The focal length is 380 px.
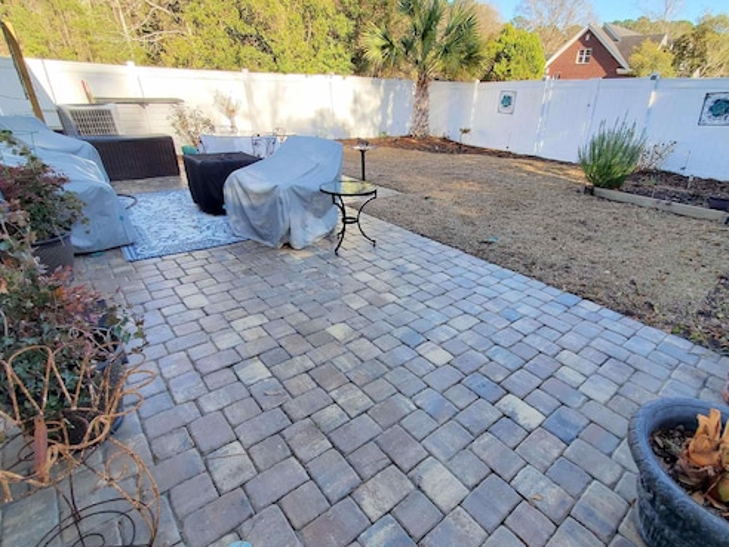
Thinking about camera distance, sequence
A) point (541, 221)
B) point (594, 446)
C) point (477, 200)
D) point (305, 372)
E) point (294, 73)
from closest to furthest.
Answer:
point (594, 446)
point (305, 372)
point (541, 221)
point (477, 200)
point (294, 73)

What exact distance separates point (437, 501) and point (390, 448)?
33 centimetres

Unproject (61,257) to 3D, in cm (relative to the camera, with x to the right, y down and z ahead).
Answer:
(-234, -11, 328)

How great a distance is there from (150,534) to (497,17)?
26.1 metres

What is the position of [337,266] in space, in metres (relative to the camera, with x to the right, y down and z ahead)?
(-0.24, -0.06, 3.74)

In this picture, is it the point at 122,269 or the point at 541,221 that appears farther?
the point at 541,221

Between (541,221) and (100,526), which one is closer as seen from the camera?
(100,526)

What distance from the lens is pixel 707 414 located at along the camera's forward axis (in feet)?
4.35

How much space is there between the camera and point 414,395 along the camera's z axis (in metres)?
2.09

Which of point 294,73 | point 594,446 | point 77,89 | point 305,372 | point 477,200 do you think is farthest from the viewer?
point 294,73

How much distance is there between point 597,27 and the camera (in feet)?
61.8

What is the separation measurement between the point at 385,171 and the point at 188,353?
656 centimetres

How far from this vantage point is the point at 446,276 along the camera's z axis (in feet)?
11.7

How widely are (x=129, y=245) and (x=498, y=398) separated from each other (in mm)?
3920

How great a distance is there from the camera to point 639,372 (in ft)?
7.20

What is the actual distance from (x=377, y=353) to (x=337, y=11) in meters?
13.7

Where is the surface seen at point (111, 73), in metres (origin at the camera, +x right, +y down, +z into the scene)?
(-5.16, -4.12, 8.82)

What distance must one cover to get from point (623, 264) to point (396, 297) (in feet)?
8.49

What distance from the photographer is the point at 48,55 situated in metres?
13.1

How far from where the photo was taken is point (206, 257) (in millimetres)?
3972

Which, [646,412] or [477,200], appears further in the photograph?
[477,200]

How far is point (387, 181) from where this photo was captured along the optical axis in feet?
24.1

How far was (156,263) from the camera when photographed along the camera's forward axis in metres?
3.84
